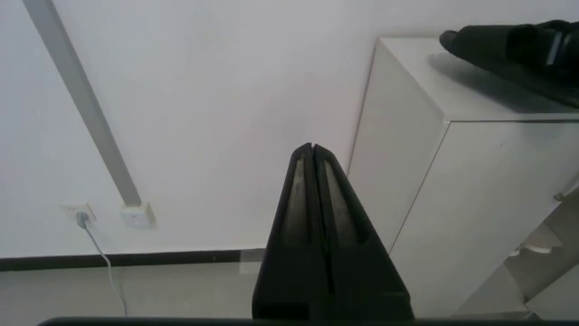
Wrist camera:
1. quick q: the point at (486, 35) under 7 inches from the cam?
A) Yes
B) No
B
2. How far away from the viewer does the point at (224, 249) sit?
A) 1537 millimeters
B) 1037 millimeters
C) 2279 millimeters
B
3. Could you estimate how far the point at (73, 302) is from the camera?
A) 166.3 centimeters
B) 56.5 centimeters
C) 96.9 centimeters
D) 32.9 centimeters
C
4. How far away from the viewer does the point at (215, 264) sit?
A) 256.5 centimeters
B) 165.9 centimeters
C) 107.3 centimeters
C
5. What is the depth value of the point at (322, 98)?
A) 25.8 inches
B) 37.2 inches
A
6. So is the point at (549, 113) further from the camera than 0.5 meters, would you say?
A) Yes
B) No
B
